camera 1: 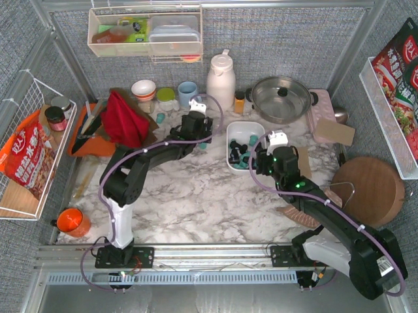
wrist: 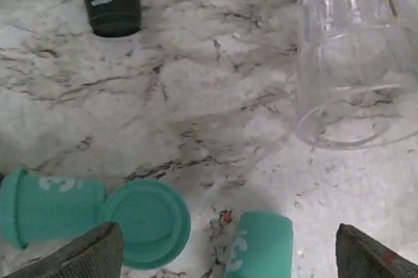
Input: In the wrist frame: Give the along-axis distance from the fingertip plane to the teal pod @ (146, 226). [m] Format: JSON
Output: {"estimate_m": 0.021}
